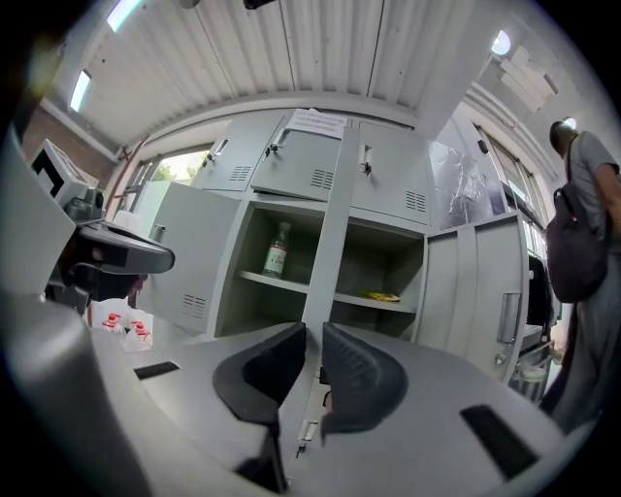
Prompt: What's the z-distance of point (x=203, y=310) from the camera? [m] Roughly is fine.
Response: 0.35 m

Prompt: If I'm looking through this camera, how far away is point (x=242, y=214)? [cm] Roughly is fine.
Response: 41 cm

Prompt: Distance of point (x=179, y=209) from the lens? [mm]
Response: 347 mm

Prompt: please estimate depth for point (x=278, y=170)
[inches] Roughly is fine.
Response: 16 in

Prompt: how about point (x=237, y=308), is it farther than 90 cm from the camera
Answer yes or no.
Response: no

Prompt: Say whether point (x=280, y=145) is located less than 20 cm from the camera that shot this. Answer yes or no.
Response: no

